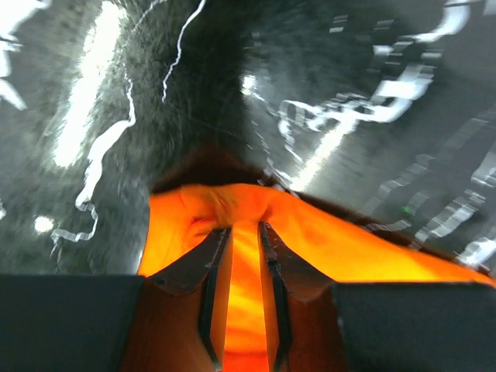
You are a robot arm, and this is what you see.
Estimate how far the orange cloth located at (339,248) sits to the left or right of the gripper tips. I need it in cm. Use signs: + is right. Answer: 5.3
